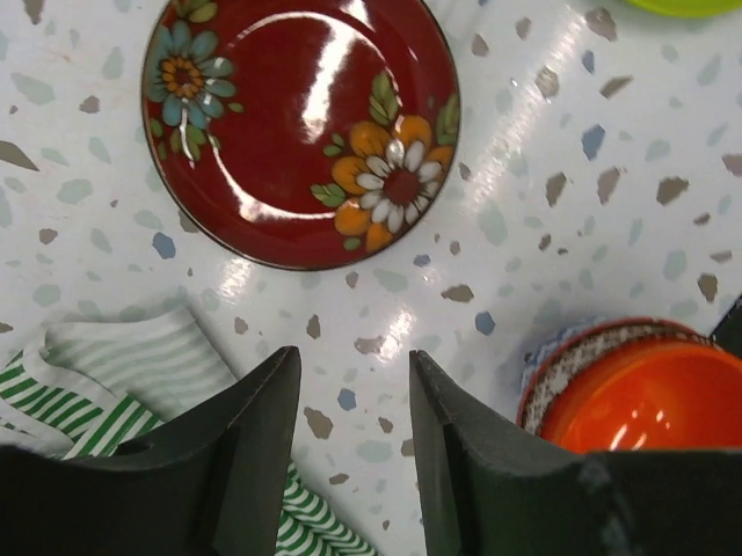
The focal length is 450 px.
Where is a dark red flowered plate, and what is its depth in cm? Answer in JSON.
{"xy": [303, 116], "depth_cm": 23.7}
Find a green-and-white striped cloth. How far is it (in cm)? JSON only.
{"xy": [91, 385], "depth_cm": 27.6}
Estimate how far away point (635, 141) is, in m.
0.254
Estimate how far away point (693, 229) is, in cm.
26.9
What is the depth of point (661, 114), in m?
0.250
